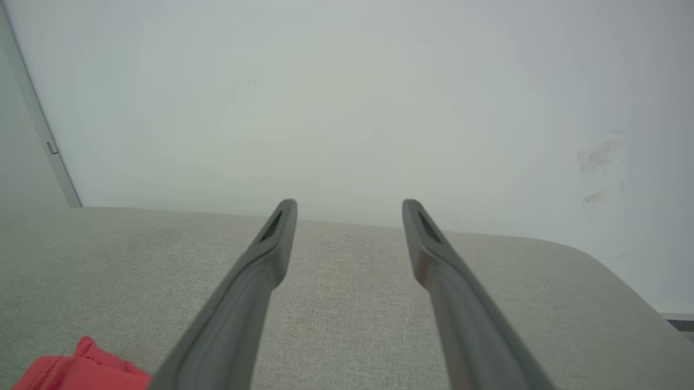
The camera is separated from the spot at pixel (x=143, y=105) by 26 inches.
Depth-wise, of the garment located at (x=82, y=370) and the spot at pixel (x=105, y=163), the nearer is the garment located at (x=82, y=370).
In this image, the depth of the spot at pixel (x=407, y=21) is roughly 20 inches.
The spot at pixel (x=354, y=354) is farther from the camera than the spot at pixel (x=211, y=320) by 7 inches.
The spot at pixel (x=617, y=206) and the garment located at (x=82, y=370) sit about 35 inches from each other.
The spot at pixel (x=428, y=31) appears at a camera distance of 20 inches.
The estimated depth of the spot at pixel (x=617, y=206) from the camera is 22 inches.
